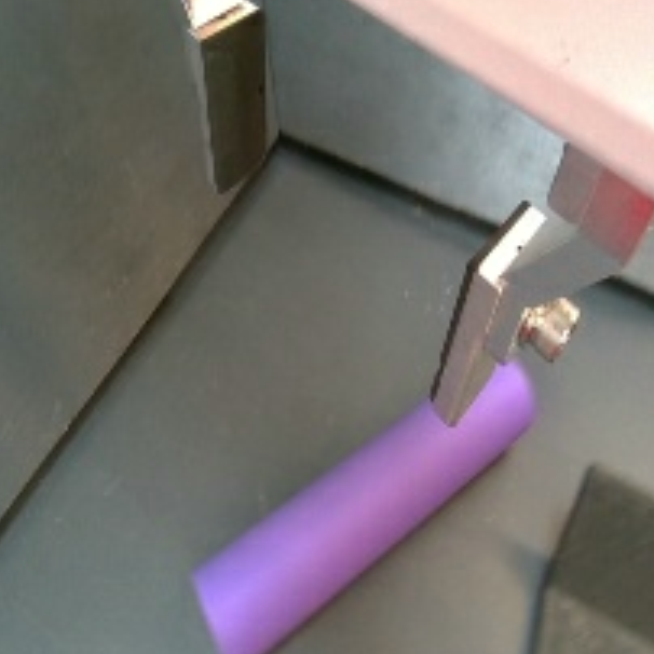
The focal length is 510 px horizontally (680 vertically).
### Looking at this photo, what's the depth of the surface at 416,422 (cm)? Reply in plain English.
I'd estimate 21.0 cm.

### closest to cam between the surface at 244,225 and the surface at 231,448? Reply in plain English.
The surface at 231,448 is closer.

### Between the surface at 416,422 and the surface at 231,448, what's the distance (cm)? Reply in plain English.
Roughly 8.4 cm in a straight line.

